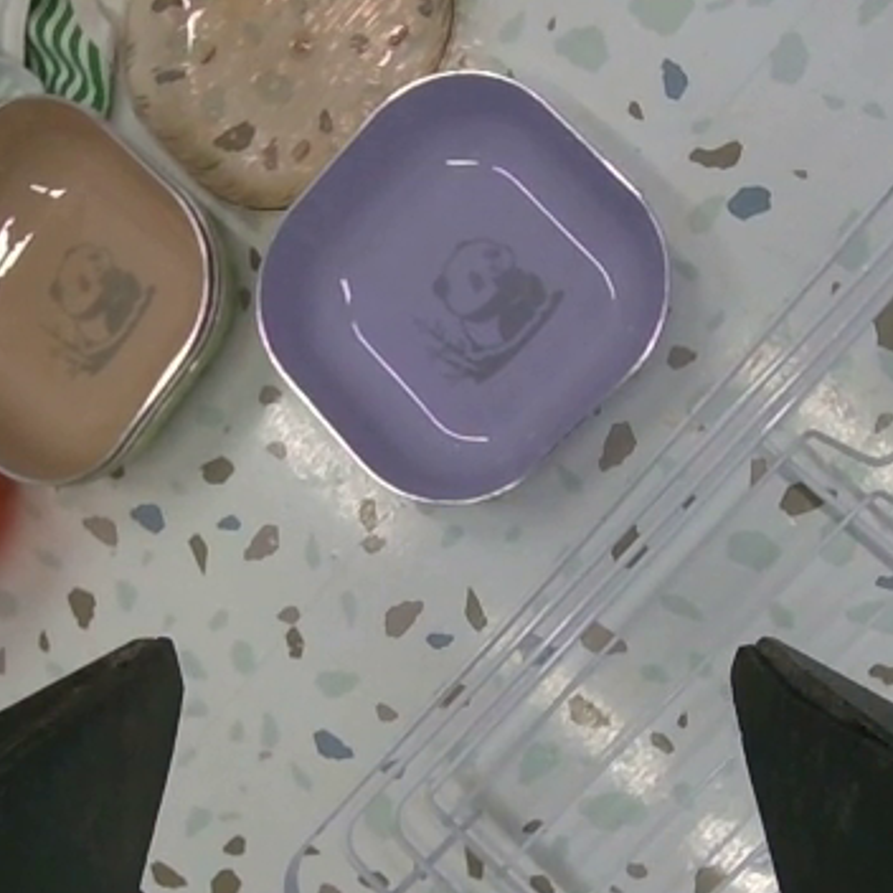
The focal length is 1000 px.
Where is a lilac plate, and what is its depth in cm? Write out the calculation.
Position in the image: (460, 290)
Opposite edges: (325, 420), (592, 153)
Apparent span = √((592 − 325)² + (420 − 153)²) = 378 px
Actual span ≈ 14.4 cm
Depth = focal length × actual span ÷ apparent span = 1000 × 14.4 ÷ 378 = 38.1 cm
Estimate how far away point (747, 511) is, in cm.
38.5
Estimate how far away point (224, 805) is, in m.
0.457
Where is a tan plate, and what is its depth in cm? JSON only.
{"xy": [54, 272], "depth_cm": 45.2}
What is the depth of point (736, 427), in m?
0.384
